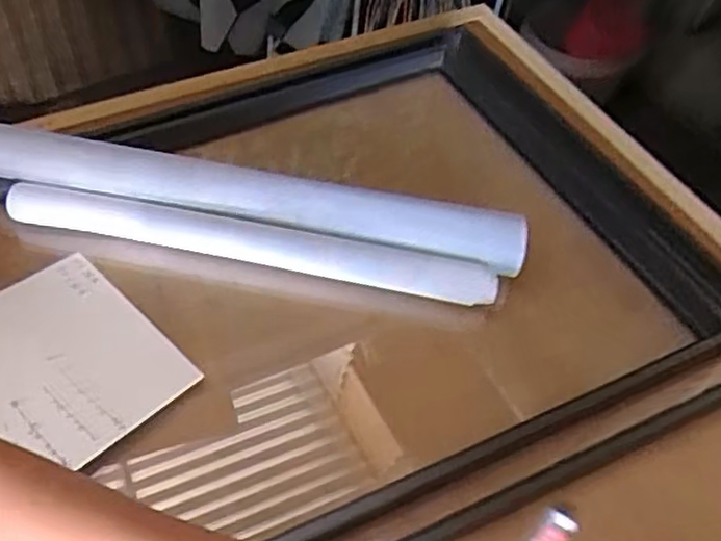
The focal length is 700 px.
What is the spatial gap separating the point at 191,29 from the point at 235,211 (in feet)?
4.154

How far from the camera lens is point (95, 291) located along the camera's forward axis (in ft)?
2.239

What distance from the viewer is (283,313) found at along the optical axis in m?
2.474

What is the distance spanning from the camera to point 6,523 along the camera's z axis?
0.308 meters

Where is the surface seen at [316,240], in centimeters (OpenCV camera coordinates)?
(-4.9, -3.0, 72.8)

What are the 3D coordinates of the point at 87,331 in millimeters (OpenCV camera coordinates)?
(-264, 59, 646)

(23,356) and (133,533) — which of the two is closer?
(133,533)

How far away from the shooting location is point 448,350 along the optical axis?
2.549m

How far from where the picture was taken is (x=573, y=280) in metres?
2.158

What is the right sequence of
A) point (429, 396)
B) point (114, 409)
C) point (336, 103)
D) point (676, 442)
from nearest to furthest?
point (114, 409), point (676, 442), point (336, 103), point (429, 396)

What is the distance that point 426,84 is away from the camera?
37.58 inches

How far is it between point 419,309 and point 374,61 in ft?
1.213

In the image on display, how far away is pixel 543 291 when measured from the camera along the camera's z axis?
2.227 metres

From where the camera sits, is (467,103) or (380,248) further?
(467,103)

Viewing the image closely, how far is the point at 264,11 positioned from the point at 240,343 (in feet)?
4.025

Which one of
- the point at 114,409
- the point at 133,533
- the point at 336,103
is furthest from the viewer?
the point at 336,103

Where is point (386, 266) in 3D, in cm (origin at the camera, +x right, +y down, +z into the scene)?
(2.2, -0.3, 72.3)

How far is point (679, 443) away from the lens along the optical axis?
2.261 ft

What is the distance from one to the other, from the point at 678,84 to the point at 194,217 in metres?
1.710

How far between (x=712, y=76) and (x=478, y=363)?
109.8 cm

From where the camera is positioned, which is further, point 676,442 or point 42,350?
point 676,442

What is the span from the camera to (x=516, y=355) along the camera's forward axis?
240.2cm

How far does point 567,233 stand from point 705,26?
621 mm
